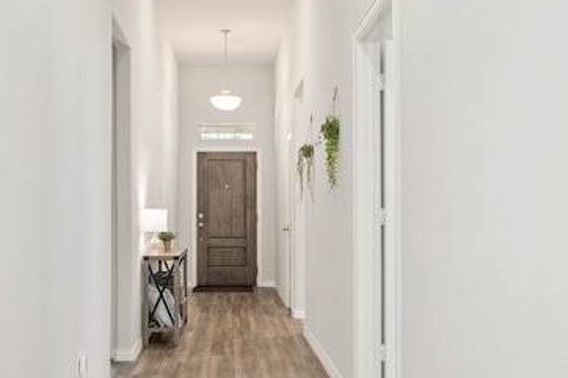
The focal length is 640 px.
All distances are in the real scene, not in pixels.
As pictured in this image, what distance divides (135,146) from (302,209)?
95.2 inches

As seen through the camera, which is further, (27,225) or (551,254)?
(27,225)

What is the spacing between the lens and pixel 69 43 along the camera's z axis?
2.92 meters

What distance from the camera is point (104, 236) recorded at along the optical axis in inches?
140

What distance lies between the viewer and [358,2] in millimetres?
3514

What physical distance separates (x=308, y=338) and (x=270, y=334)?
1.66ft

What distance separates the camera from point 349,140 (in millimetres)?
3709

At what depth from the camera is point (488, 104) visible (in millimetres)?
1780

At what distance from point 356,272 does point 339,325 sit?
0.65 m

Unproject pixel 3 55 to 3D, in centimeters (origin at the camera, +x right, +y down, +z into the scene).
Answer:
(-90, -43, 204)

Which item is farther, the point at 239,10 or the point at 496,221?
the point at 239,10

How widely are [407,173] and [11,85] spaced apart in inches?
58.1

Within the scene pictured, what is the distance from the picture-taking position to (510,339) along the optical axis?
161cm

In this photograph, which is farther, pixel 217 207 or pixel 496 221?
pixel 217 207

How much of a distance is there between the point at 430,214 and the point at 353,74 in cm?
151

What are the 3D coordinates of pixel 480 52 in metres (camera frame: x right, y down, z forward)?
(0.53, -0.37, 1.84)

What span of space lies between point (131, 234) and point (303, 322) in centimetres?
216

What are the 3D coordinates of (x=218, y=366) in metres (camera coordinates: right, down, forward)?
(-0.47, 1.28, 4.52)

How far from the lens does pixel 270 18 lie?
23.6 feet

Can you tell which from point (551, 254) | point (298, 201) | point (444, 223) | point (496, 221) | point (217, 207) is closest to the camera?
point (551, 254)

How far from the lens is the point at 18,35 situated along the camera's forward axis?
2.19 metres

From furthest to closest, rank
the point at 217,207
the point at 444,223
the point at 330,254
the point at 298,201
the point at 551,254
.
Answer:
1. the point at 217,207
2. the point at 298,201
3. the point at 330,254
4. the point at 444,223
5. the point at 551,254

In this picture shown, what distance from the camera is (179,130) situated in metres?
9.20
